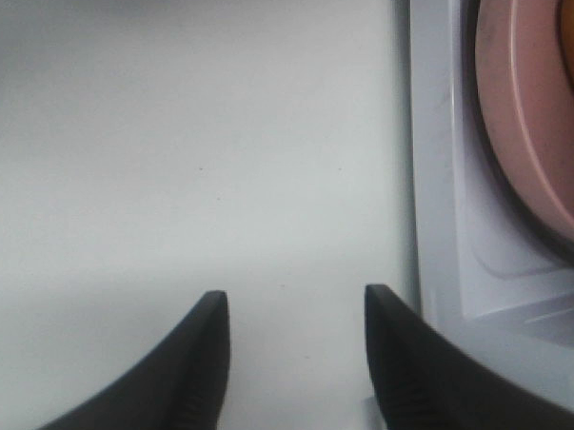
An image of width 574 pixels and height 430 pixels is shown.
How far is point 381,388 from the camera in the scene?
0.382 feet

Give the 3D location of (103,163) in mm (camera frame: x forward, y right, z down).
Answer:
(199, -76, -22)

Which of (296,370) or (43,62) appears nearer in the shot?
(43,62)

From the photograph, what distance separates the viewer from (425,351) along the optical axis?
3.40 inches

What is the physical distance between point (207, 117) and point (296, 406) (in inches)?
5.97

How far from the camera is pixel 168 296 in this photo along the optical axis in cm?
21.5

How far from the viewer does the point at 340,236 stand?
257 millimetres

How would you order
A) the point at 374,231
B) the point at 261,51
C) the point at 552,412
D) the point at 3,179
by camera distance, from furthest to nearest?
the point at 374,231 → the point at 261,51 → the point at 3,179 → the point at 552,412

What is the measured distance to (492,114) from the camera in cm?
20.6

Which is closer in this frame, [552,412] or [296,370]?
[552,412]

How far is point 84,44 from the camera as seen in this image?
193 millimetres

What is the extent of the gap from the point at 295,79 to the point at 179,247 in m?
0.101

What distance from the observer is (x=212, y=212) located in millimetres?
223

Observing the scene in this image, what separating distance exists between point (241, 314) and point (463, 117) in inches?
5.60

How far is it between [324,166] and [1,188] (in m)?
0.145

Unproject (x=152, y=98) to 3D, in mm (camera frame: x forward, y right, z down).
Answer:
(207, -58, -51)

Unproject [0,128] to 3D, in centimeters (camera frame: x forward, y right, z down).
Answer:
(18.2, -10.8, -3.3)

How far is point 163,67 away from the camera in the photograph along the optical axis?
20.8cm

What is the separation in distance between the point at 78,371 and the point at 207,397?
0.128 meters

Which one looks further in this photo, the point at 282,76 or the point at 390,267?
the point at 390,267

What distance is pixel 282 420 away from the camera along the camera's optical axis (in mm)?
245

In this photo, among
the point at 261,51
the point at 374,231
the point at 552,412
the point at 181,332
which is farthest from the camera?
the point at 374,231

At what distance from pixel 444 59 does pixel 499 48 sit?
3.1 centimetres
